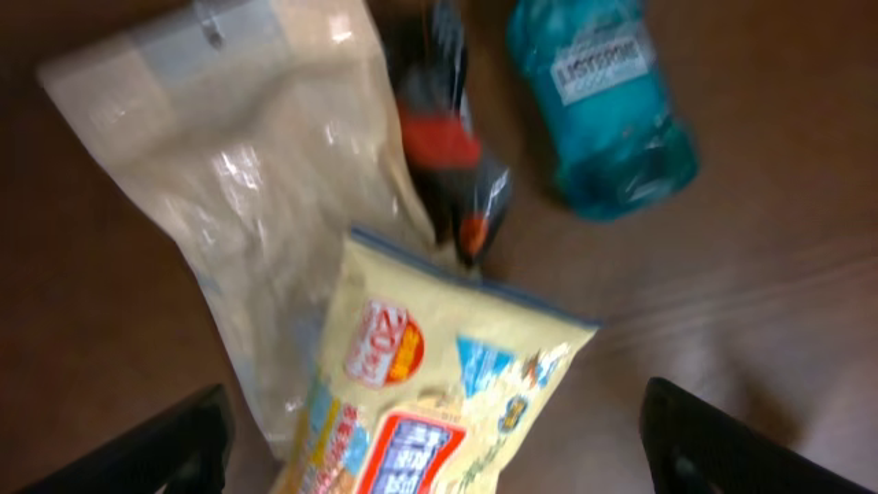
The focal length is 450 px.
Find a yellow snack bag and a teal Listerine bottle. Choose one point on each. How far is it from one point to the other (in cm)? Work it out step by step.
Yellow snack bag: at (446, 350), depth ~ 20.8 cm
Teal Listerine bottle: at (580, 47), depth ~ 23.3 cm
Difference in the image plane ~ 16.9 cm
Depth difference = 23.3 - 20.8 = 2.5 cm
Total distance = sqrt(difference in the image plane**2 + depth difference**2) = sqrt(16.9**2 + 2.5**2) = 17.1 cm
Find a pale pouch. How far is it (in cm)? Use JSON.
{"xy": [227, 107], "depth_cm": 21.5}
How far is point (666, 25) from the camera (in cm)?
27.6
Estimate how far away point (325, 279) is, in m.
0.23
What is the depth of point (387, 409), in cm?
20.6
